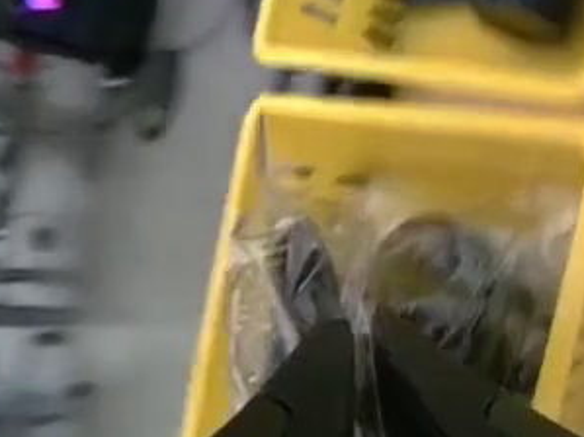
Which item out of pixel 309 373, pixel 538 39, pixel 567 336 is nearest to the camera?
pixel 309 373

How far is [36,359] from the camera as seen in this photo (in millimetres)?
2467

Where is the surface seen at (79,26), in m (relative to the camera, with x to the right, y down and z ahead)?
(-0.718, -0.648, 2.139)

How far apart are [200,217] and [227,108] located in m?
0.330

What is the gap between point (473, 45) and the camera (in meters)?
0.189

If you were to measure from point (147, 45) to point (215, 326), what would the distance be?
7.154ft

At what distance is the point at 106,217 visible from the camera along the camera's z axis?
2.389 meters

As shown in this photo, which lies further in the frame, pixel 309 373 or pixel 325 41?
pixel 325 41

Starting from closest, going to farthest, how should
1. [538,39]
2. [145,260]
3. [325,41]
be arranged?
[538,39] < [325,41] < [145,260]

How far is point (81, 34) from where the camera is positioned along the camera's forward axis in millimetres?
2147

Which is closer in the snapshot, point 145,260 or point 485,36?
point 485,36

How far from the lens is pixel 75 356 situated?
8.240ft

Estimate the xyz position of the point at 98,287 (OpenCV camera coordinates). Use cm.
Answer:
(-73.0, 26.2, 239.0)

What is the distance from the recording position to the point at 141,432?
2.055 m

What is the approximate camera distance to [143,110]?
7.284ft

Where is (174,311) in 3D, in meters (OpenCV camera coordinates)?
(-0.360, 0.285, 1.947)

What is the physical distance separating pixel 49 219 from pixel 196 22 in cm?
108.5

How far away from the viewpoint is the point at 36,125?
2.445m

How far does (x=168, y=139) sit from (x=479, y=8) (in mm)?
1938

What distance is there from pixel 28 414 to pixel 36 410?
31 millimetres

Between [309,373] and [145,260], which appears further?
[145,260]

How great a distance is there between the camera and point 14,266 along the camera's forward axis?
2.498 metres
